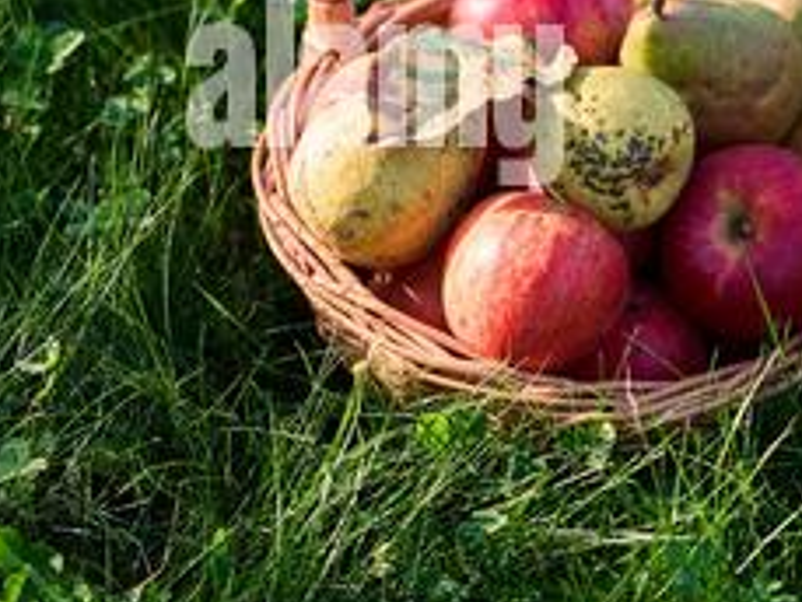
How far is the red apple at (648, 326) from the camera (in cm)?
264.8
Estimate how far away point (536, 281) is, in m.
2.557
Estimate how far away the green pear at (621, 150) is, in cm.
263.1
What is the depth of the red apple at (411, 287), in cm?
270.1
